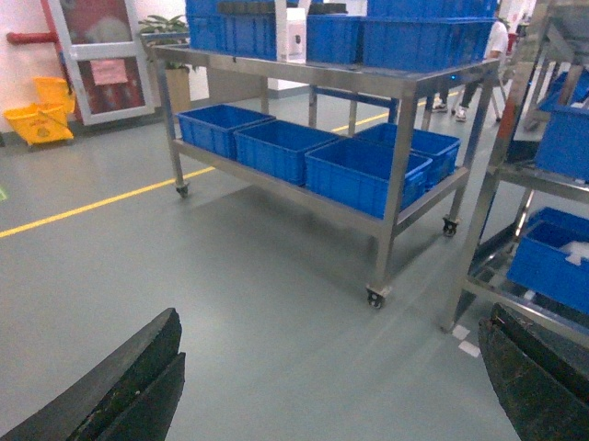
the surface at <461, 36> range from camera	1.314 m
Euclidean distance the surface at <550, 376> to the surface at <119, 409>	0.088 m
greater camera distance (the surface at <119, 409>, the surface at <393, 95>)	the surface at <393, 95>
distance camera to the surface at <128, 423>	0.076 m
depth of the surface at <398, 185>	1.249 m
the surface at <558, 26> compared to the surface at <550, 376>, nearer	the surface at <550, 376>
